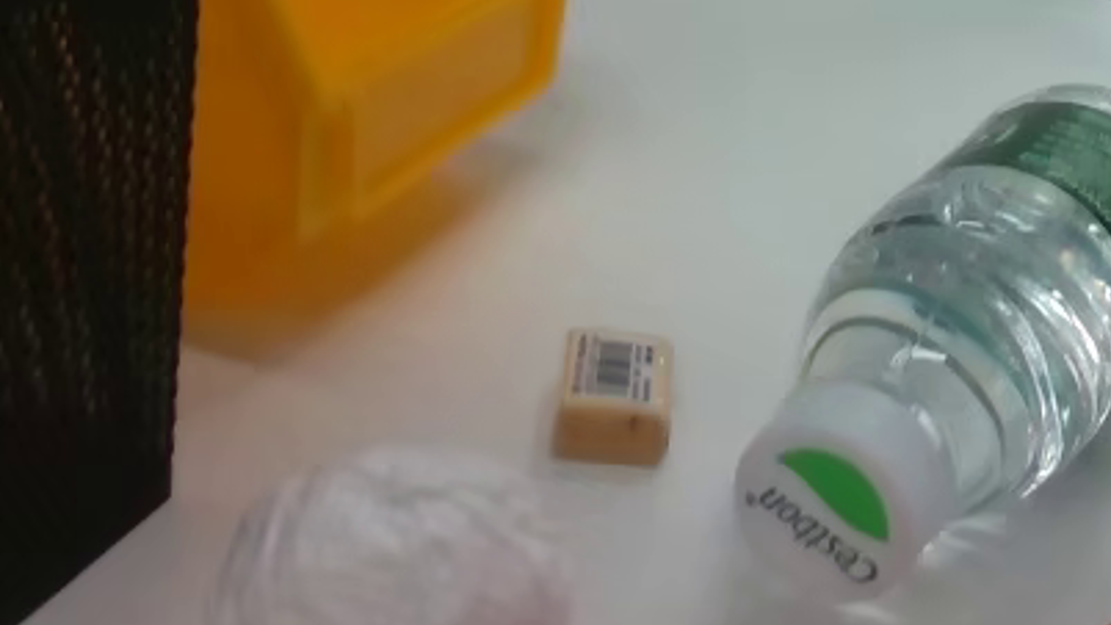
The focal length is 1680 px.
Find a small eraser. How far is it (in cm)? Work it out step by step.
Location: (614, 391)
Edges: (563, 392), (670, 403)
Apparent span = √((670 − 563)² + (403 − 392)²) = 108 px
Actual span ≈ 2.1 cm
Distance from the camera = focal length × actual span / apparent span = 1680 × 2.1 / 108 = 32.7 cm
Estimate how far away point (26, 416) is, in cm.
25.1
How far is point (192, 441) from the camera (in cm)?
31.9
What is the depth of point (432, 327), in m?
0.374
